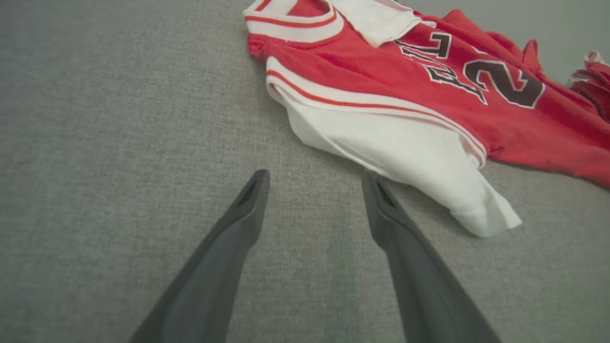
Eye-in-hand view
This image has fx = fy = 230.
Which one is closer to the lens, the spot at (380, 73) or the spot at (133, 150), in this image? Reply in plain English.
=> The spot at (133, 150) is nearer.
Find the distance between the spot at (239, 78) and the camera. [centimeters] Reply in plain English.
=> I'd say 14 cm.
Give me the direct distance from the spot at (191, 18) to the spot at (511, 88). [centimeters] Reply in plain English.
=> Close to 30 cm.
Report the depth value at the spot at (162, 18). [centimeters] Reply in plain English.
=> That's 16 cm.
Give me the range from the camera to the spot at (191, 18). [centimeters] Reply in plain English.
=> Looks like 16 cm.
need distance the spot at (162, 18) to the spot at (380, 73)
[centimeters] Reply in plain English.
=> ~16 cm
please estimate depth for the spot at (245, 328)
[centimeters] Reply in plain English.
=> Maybe 9 cm.
Measure the spot at (245, 328) to the spot at (133, 150), straight line. [centimeters] Reply in plain English.
=> Straight line: 9 cm.
